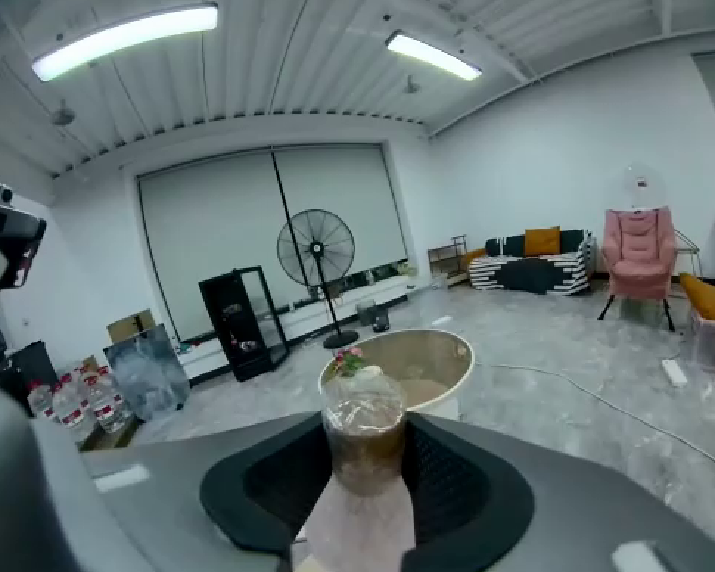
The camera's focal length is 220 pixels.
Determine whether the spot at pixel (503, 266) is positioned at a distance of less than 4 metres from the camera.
Yep
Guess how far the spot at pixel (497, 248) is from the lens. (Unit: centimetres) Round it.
Approximately 320 centimetres
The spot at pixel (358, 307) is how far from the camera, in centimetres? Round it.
Approximately 302 centimetres
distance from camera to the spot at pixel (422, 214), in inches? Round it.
Approximately 141 inches
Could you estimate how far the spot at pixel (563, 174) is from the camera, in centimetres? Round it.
Approximately 208 centimetres
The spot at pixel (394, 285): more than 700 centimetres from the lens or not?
Nope
